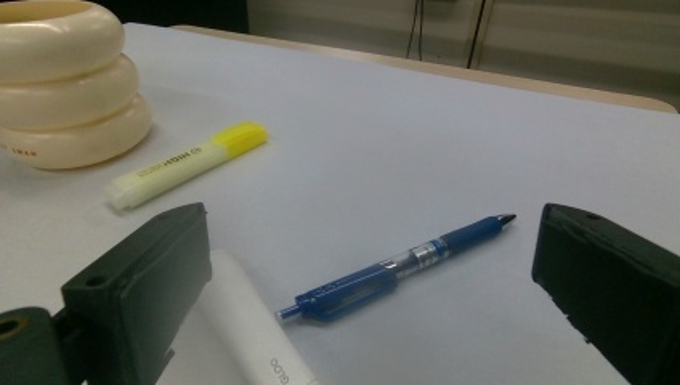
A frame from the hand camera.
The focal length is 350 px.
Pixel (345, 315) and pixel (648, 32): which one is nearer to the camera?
Pixel (345, 315)
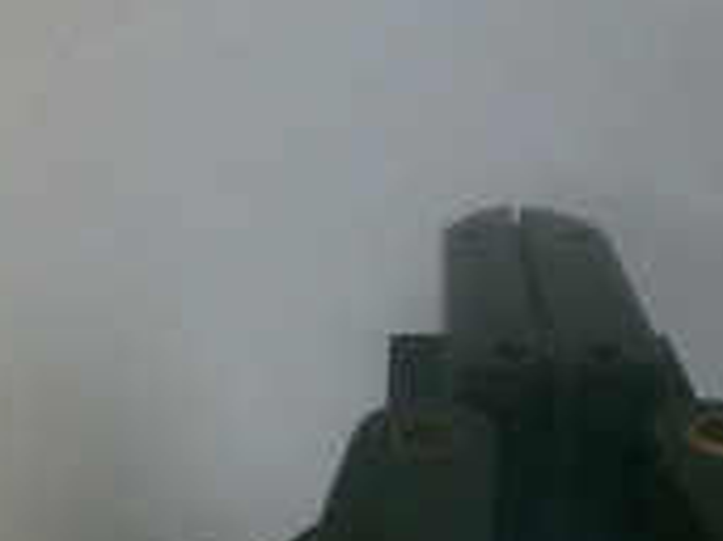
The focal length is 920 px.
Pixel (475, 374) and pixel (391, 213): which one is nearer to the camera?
Pixel (475, 374)
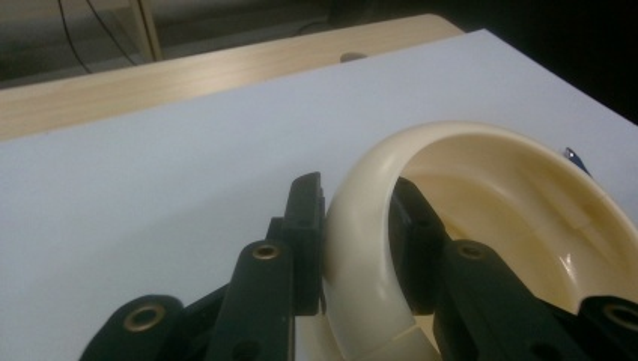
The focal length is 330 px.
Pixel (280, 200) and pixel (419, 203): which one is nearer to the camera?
Pixel (419, 203)
